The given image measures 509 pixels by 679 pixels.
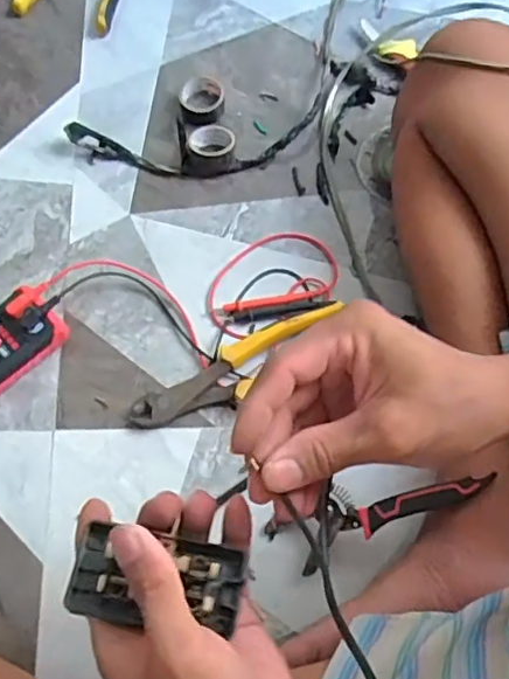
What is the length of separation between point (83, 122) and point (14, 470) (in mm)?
344

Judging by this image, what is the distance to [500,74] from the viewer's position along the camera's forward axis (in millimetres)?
511

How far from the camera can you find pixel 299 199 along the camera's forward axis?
641 mm

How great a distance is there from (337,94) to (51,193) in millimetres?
297

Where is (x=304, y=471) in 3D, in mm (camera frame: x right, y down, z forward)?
(21, 57, 279)

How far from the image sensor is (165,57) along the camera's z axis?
0.690 meters

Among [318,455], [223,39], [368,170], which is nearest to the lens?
[318,455]

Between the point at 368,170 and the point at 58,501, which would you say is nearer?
the point at 58,501

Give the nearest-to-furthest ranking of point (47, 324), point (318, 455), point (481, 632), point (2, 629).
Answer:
point (318, 455), point (481, 632), point (2, 629), point (47, 324)

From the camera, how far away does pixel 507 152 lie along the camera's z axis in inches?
20.13

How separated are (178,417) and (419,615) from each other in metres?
0.248

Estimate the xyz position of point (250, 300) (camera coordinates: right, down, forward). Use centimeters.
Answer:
(-0.4, -3.2, 58.6)

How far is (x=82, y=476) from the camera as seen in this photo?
21.01 inches

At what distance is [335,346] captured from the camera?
286mm

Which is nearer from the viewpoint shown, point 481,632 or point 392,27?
point 481,632

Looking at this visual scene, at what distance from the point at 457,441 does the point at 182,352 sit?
1.087 feet

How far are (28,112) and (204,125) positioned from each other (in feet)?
0.580

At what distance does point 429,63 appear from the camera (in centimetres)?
55.3

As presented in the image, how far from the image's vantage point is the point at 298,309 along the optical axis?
584 millimetres

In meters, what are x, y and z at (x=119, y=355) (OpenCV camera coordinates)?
(-0.118, 0.016, 0.577)

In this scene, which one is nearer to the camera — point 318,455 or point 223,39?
point 318,455

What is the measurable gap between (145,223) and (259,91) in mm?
180

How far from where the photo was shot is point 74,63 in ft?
2.267
